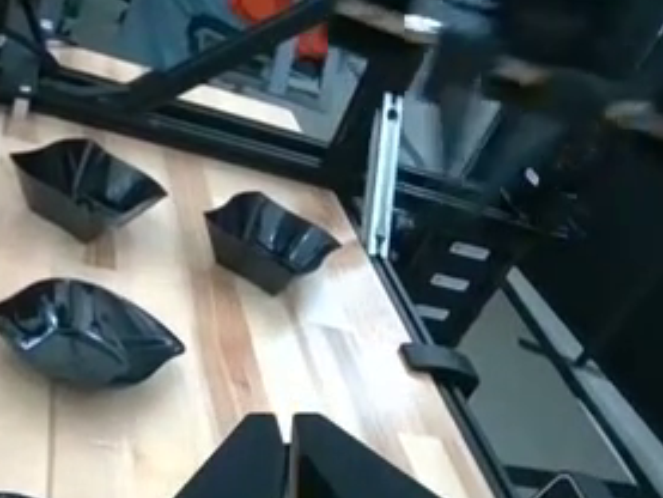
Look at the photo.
Input: What is the distance between the camera and the spot at <525, 32>? Report lengths in inches. Roughly is fine. Number only.
Output: 13
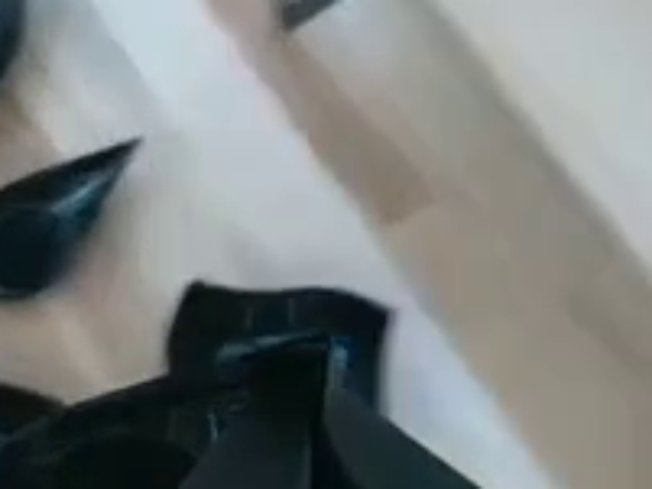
Input: What is the distance between the camera and the spot at <264, 105>? Report lengths in inches. Roughly is fine. Number only.
Output: 19
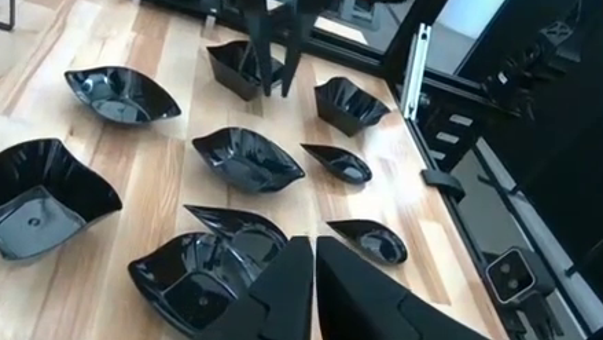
Input: What is the distance between the camera and the spot at <530, 203>? Report lengths in inches. Roughly is fine. Number only.
Output: 95
